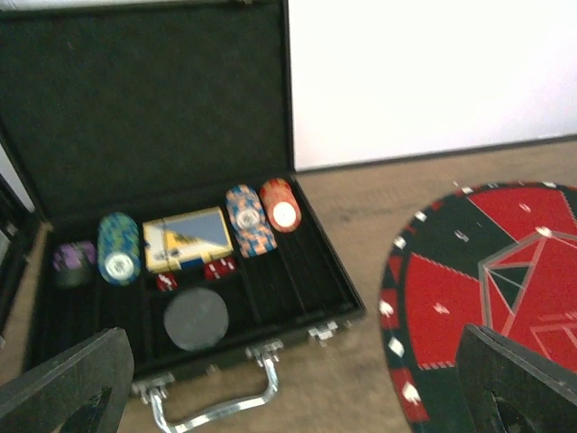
Operator: distance left right from fingers to the black case at (141, 110)?
Robot: 16 centimeters left
Operator: Is the grey disc at (196, 315) right of the gripper or left of it?
Robot: left
Operator: How far does the TCP still need to travel forward to reach the level of the black case at (141, 110)?
Robot: 31 centimeters
